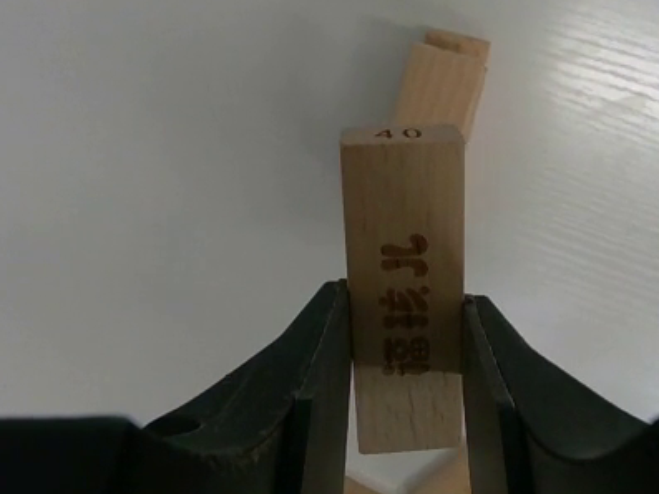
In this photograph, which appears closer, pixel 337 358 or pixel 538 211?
pixel 337 358

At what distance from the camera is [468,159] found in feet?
0.869

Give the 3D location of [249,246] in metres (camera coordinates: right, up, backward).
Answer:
(-0.035, 0.001, -0.305)

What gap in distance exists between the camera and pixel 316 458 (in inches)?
3.35

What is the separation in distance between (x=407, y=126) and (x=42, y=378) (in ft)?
0.976

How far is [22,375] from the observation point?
14.31 inches

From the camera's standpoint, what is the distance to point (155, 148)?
301 millimetres

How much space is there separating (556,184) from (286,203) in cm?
11.7

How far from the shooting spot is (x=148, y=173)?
12.06 inches

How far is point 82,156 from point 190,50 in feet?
0.243

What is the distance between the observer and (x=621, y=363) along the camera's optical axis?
0.906 ft

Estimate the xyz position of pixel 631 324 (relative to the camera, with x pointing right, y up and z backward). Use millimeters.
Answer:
(130, -34, -269)

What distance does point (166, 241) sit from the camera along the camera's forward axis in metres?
0.315

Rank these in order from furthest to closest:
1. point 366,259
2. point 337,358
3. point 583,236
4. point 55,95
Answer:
1. point 55,95
2. point 583,236
3. point 366,259
4. point 337,358

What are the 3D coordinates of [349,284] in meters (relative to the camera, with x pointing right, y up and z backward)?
(0.004, -0.007, -0.135)

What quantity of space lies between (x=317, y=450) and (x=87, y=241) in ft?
0.874

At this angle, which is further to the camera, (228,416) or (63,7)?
(63,7)

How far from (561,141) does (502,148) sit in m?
0.024

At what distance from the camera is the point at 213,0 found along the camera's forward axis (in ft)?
0.892

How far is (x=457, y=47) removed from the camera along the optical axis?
0.242m

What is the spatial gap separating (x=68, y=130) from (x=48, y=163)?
0.020m

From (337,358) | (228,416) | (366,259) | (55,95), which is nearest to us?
(228,416)

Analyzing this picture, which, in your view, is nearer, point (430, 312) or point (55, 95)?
point (430, 312)
